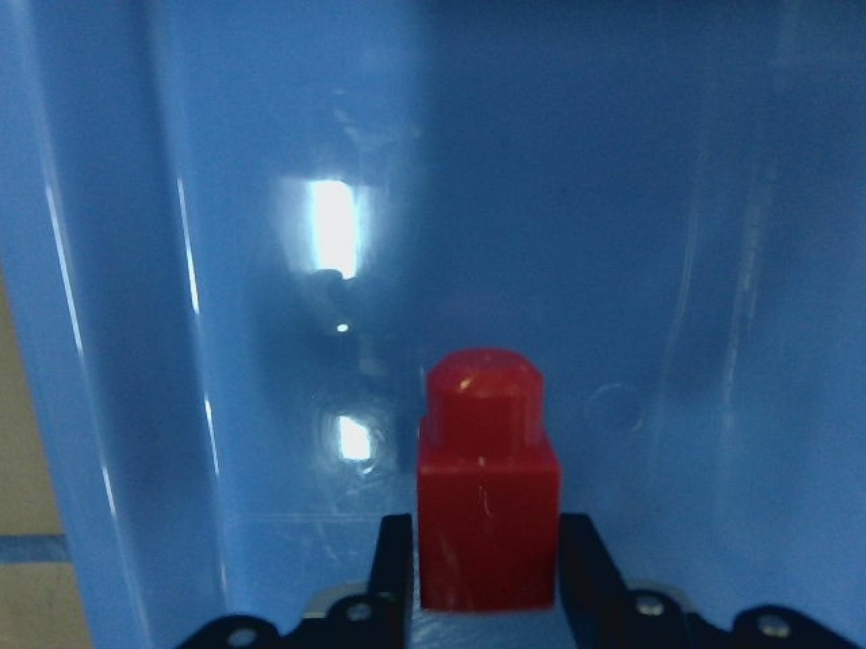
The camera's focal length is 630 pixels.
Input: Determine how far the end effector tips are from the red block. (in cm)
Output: The Euclidean distance from the gripper fingertips to the red block is 3.5 cm.
